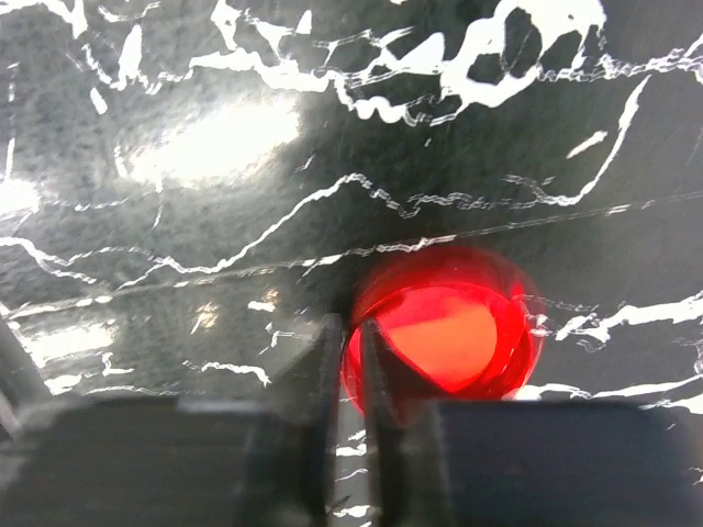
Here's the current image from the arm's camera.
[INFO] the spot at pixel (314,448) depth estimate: 72 millimeters
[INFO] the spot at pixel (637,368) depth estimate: 162 millimeters
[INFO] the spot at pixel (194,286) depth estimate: 146 millimeters
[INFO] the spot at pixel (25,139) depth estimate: 124 millimeters
